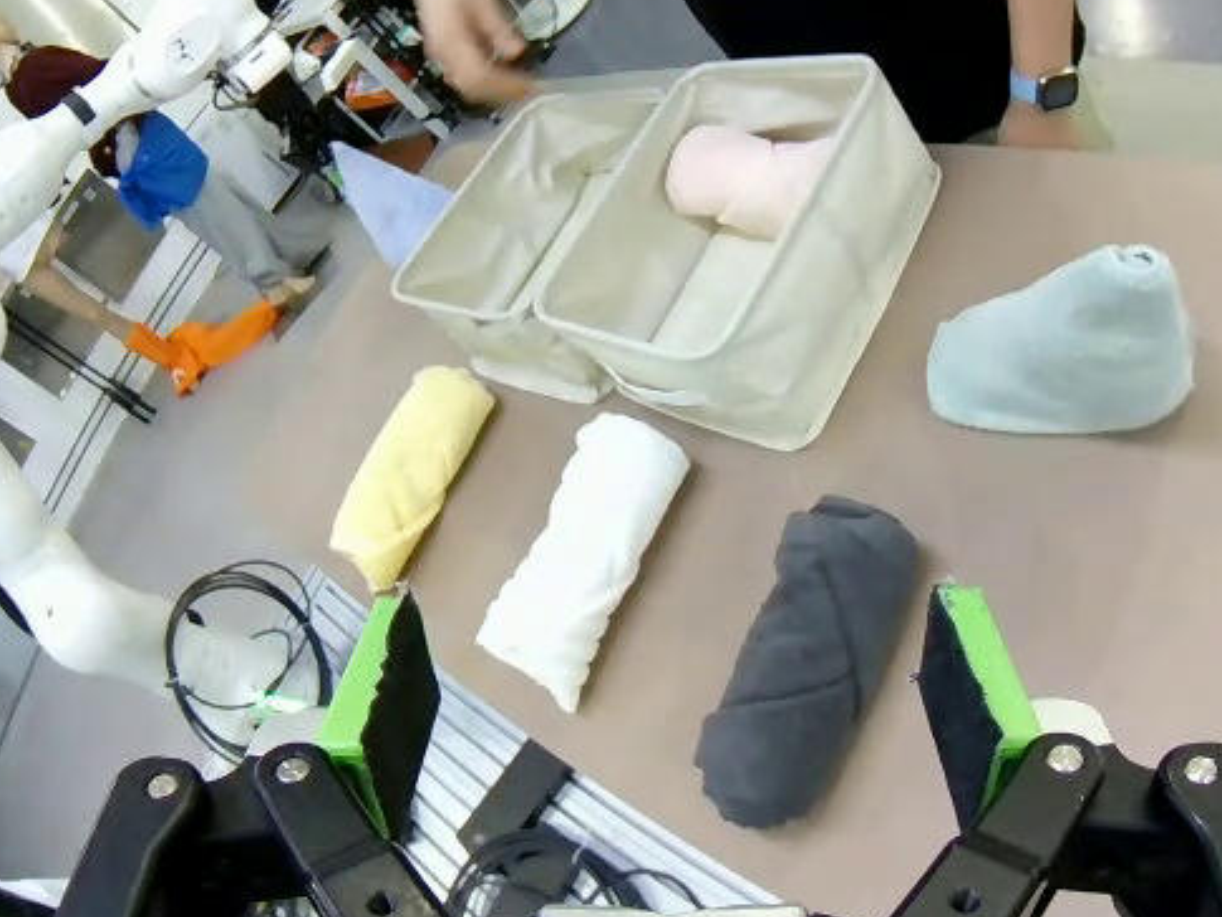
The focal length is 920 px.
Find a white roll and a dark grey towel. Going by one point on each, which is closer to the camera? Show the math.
White roll: at (565, 588), depth ≈ 64.7 cm
Dark grey towel: at (817, 651), depth ≈ 51.9 cm
Comparison: 51.9 < 64.7
Answer: dark grey towel
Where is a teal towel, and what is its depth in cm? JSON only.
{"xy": [1079, 353], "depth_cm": 47.1}
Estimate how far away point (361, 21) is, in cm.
312.6
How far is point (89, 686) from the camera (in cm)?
284.2
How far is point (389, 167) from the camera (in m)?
1.070
